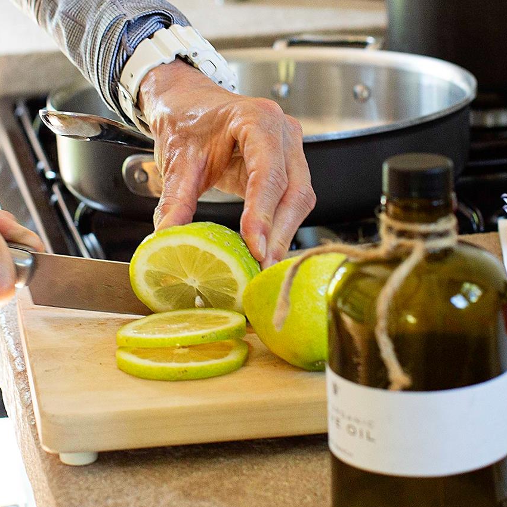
Operator: Length of the lime slice at (x=184, y=361), in metres?
Robot: Roughly 0.07 m.
Operator: Give me the range from the camera to the lime slice at (x=184, y=361). Use metres.
Robot: Roughly 0.88 m.
Operator: Need the farther of the wooden cutting board at (x=157, y=405) and the chef's knife from the camera.
Robot: The chef's knife.
